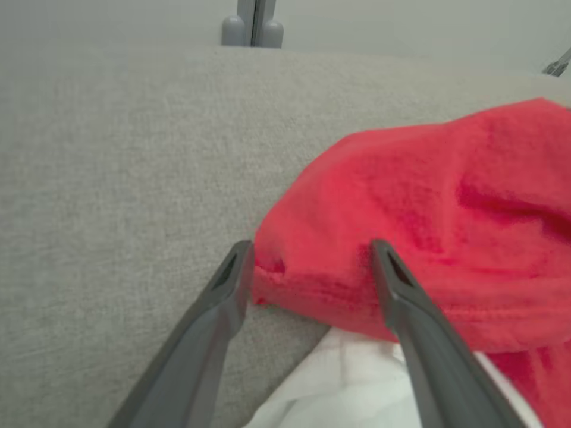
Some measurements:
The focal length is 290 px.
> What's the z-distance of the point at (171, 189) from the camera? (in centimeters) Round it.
14 cm
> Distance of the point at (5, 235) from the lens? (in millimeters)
115 mm
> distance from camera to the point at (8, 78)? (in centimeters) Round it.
16 cm
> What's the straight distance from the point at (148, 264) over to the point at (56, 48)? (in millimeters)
161 mm
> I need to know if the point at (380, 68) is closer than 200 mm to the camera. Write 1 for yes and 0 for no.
0
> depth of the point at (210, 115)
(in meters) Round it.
0.17 m
